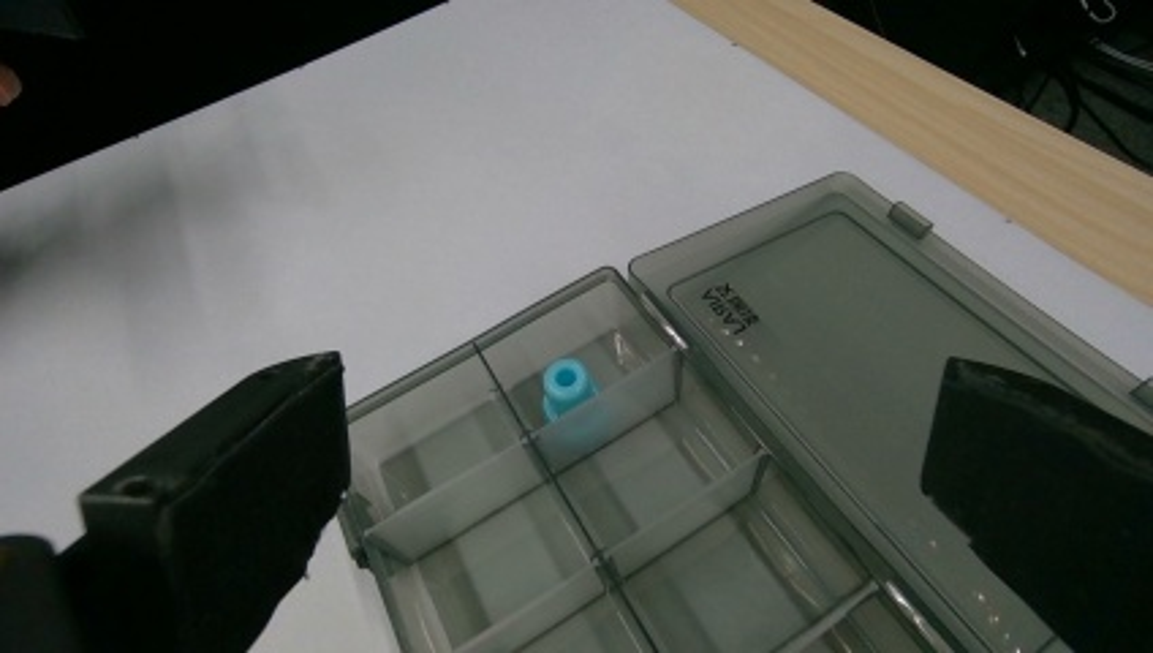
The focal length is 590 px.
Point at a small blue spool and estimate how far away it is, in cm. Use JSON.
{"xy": [569, 387], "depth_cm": 22.1}
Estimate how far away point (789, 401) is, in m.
0.232
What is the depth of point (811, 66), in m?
0.386
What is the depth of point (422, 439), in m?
0.258
